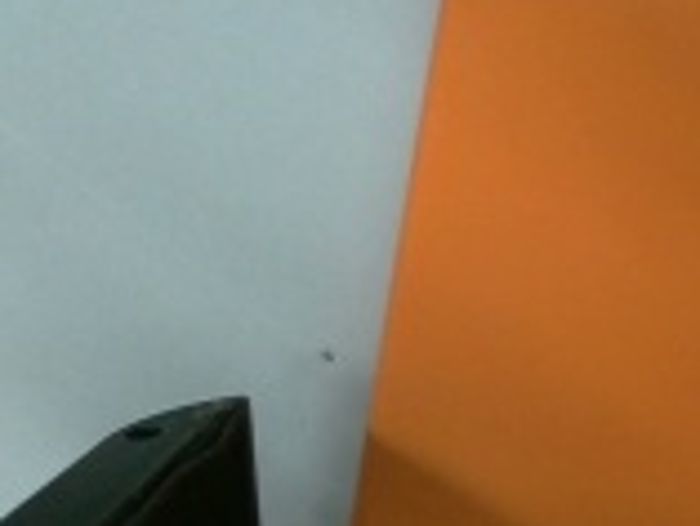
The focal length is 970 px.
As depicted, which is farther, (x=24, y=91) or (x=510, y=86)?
(x=24, y=91)

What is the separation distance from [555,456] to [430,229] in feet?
0.088

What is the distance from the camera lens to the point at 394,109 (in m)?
0.114

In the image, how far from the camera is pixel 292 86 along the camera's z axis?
11.8cm

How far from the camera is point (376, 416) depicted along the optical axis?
10.0 centimetres

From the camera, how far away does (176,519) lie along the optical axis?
0.075 metres

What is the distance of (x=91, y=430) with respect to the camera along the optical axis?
11.6 cm

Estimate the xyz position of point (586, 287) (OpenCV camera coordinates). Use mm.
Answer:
(24, 2, 97)

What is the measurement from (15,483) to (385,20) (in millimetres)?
67

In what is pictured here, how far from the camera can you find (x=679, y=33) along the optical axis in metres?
0.099

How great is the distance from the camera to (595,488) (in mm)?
93

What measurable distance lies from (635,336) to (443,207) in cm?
2.4

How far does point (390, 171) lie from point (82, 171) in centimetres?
3.5

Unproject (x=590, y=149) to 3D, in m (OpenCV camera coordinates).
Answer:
(0.025, -0.012, 0.100)

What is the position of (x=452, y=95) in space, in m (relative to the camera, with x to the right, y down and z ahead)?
(0.011, -0.017, 0.104)

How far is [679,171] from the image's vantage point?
9.7 centimetres

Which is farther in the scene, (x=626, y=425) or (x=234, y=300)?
(x=234, y=300)

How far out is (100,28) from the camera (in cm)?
12.4

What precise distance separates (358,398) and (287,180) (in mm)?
26

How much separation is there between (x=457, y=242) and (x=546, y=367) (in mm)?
16
